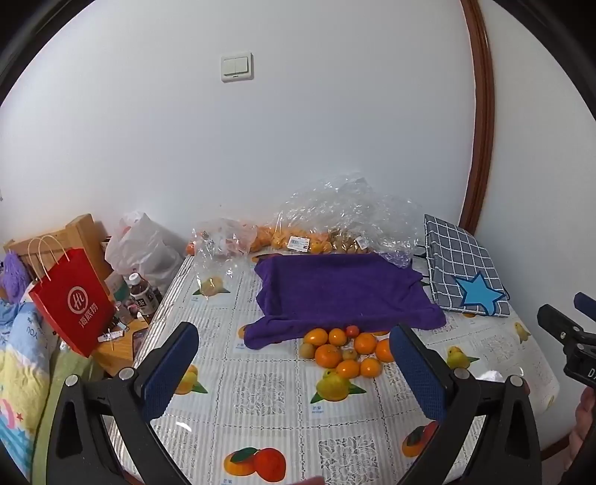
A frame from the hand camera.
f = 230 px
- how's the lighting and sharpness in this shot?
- it's evenly lit and mostly clear, with some wide-angle distortion and dark corners.
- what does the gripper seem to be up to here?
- probably picking up or sorting items on the table
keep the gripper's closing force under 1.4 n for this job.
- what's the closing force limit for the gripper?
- 1.4 n
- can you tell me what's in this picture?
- a robot gripper's view of a table against a white wall, with a purple cloth, a group of small round fruits, clear plastic bags and a folded checked cloth with a star on it, plus a red paper bag off to the left.
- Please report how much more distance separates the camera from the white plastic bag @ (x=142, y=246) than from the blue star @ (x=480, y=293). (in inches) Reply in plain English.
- Roughly 5.0 inches farther from the camera.
